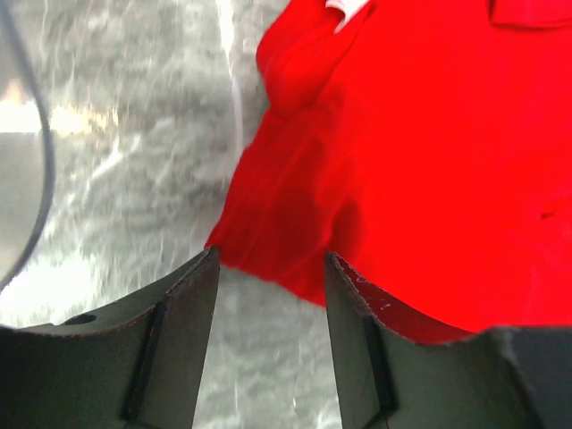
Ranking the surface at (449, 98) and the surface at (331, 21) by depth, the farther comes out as the surface at (449, 98).
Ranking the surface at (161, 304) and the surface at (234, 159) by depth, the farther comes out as the surface at (234, 159).
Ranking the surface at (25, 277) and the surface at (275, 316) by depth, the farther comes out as the surface at (275, 316).
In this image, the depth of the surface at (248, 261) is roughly 17.2cm.
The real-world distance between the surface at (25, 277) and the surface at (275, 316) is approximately 11.8cm.
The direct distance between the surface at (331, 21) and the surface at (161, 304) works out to 13.5cm.
